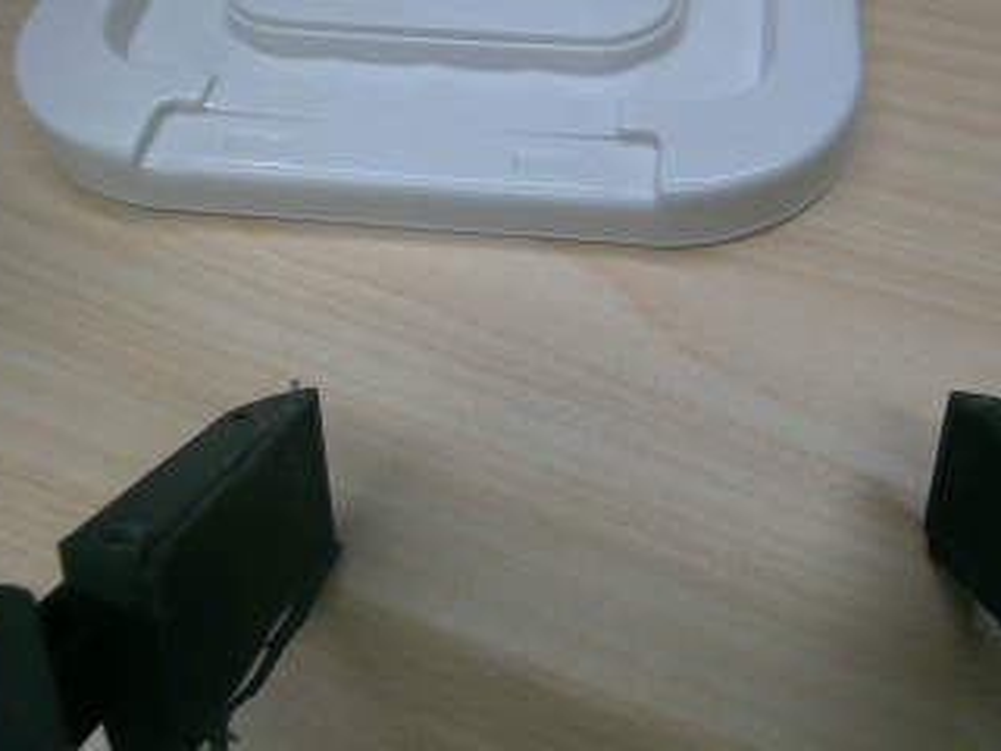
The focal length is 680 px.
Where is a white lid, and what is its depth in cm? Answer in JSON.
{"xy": [636, 120], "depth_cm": 12.2}
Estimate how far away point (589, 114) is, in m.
0.132
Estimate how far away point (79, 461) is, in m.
0.106
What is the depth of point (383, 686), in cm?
9.0
